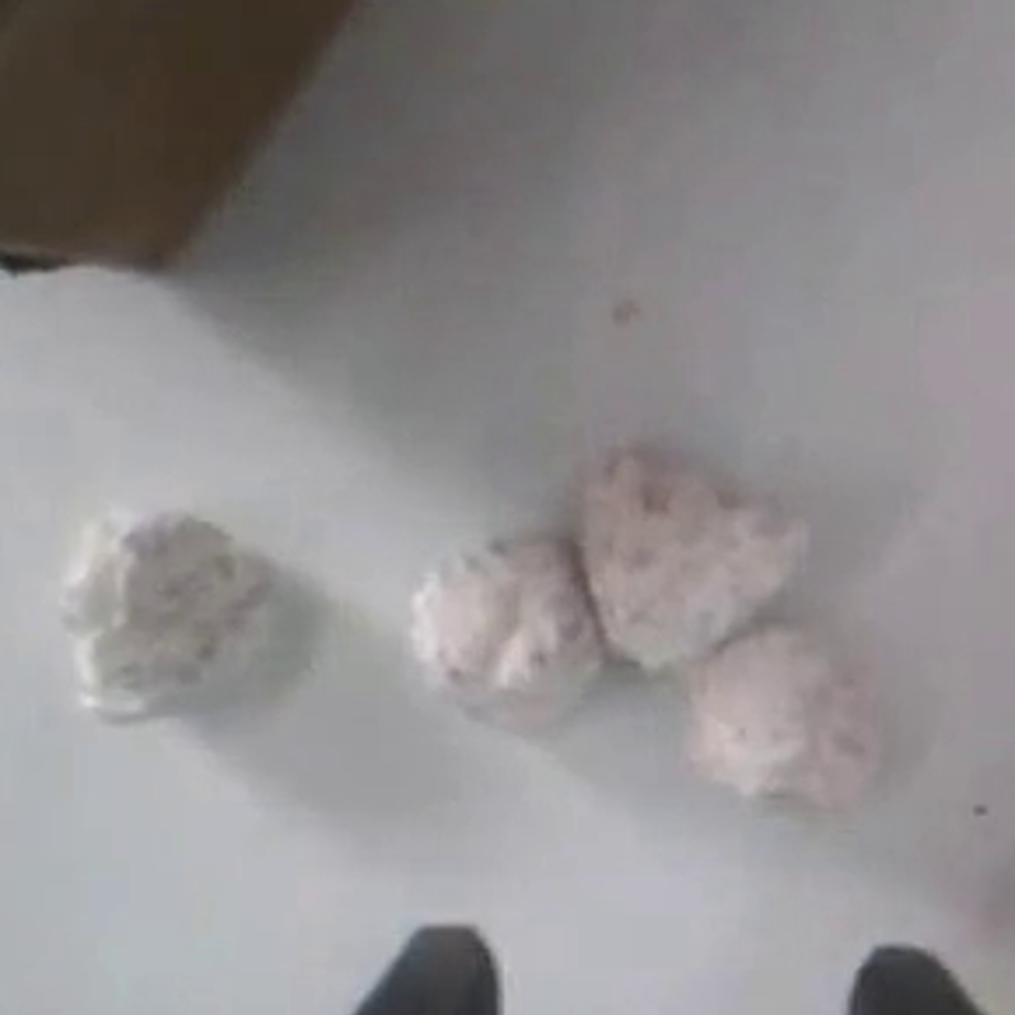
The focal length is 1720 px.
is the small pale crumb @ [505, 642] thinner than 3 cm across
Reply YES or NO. YES
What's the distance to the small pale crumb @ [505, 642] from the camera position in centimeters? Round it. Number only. 16
